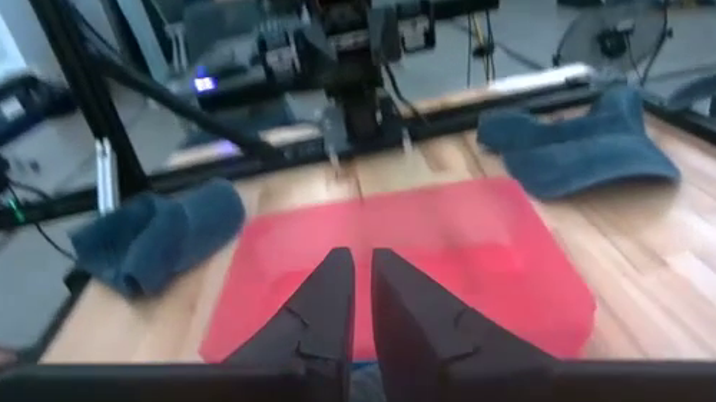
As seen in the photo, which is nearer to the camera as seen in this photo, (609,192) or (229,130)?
(609,192)

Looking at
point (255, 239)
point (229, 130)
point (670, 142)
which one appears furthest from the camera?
point (229, 130)

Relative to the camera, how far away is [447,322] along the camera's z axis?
0.07 m

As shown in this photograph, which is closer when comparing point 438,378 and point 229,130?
point 438,378

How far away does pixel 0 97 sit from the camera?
70.3cm

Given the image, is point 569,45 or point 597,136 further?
point 569,45

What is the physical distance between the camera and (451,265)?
0.45 m

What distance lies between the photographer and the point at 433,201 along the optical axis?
1.474ft

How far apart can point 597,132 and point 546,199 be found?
0.10 metres

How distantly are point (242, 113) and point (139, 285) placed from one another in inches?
23.81

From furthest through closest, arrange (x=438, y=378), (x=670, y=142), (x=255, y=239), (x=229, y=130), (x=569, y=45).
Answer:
(x=569, y=45) > (x=229, y=130) > (x=670, y=142) > (x=255, y=239) > (x=438, y=378)

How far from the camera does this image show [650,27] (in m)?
2.52

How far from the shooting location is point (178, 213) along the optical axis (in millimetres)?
534

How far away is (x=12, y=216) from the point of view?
71.0cm

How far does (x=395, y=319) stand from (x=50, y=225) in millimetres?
820

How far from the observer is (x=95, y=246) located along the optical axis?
1.737ft

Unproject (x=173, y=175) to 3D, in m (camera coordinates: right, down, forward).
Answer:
(-0.302, -0.043, 0.735)

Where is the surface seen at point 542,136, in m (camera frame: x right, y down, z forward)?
(0.214, -0.076, 0.559)

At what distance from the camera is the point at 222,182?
603 millimetres

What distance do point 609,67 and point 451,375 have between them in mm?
2779

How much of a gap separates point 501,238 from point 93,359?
40.4 cm

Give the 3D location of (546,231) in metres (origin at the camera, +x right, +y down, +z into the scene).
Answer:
(0.140, 0.022, 0.359)

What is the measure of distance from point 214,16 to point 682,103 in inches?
76.30
